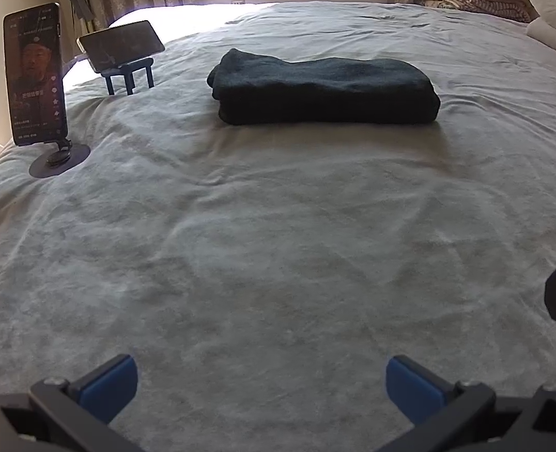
depth from camera for point column 410, row 274
1) 5.6 inches 2) 10.5 inches 3) 37.0 inches 4) 19.7 inches
Answer: 2)
What distance is point column 228, row 13 from the camera at?
1) 43.6 inches 2) 162.9 inches 3) 314.7 inches 4) 84.3 inches
Answer: 1)
Is the gap between the camera and point column 336, row 247 smaller than 20 inches?
1) Yes 2) No
Answer: 1)
Tell me how far it is between point column 410, row 274 and point column 246, row 201.
1) 3.3 inches 2) 5.9 inches 3) 10.8 inches 4) 19.8 inches
Answer: 2)
What is the true 3D distance from point column 228, row 13 to point column 83, row 447?
1) 100.8 inches 2) 25.4 inches 3) 50.6 inches
Answer: 3)
Give me the depth of point column 246, row 201.
1) 13.1 inches 2) 5.8 inches 3) 8.7 inches
Answer: 1)
Please report the distance between the lens and point column 83, row 447.
1) 1.2 inches 2) 0.6 inches 3) 2.3 inches
Answer: 3)
I want to know how far point column 477, row 15 is from point column 142, row 63.
1) 81.1 inches 2) 53.8 inches
Answer: 2)
